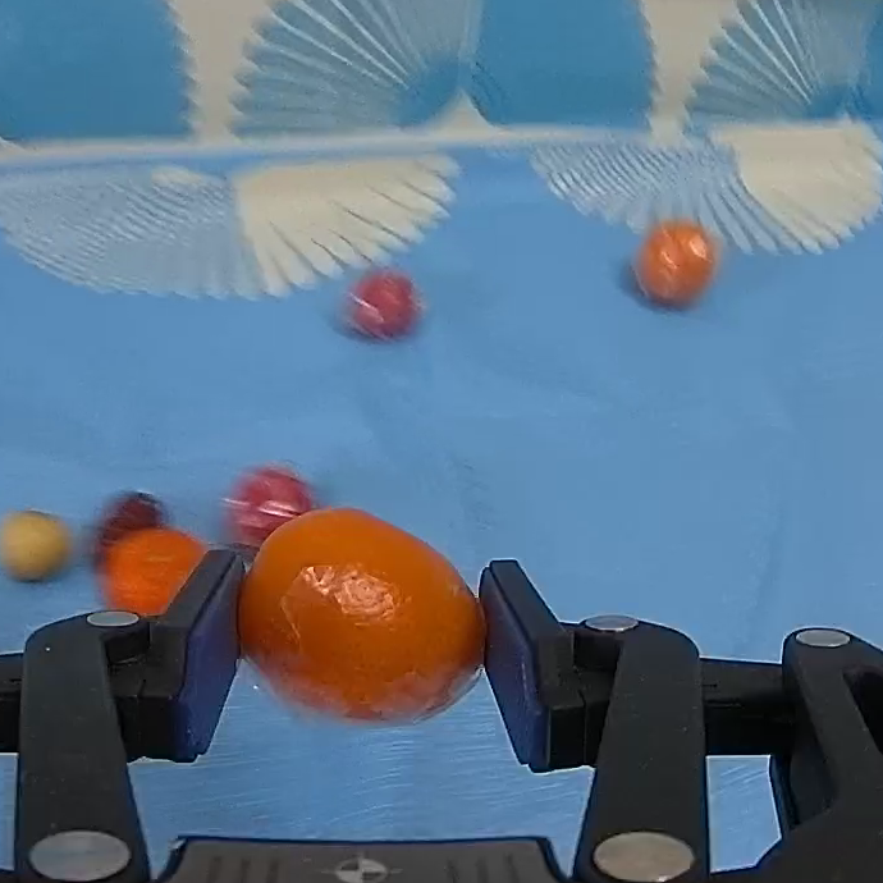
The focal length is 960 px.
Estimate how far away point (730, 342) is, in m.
0.433
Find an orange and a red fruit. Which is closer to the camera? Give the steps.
Orange: pixel (361, 626), depth ≈ 12.4 cm
Red fruit: pixel (383, 309), depth ≈ 42.8 cm
Comparison: 12.4 < 42.8
Closer: orange
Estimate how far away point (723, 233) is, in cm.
51.1
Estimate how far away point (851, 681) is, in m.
0.082
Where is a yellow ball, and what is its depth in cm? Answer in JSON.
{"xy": [35, 545], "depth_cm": 31.8}
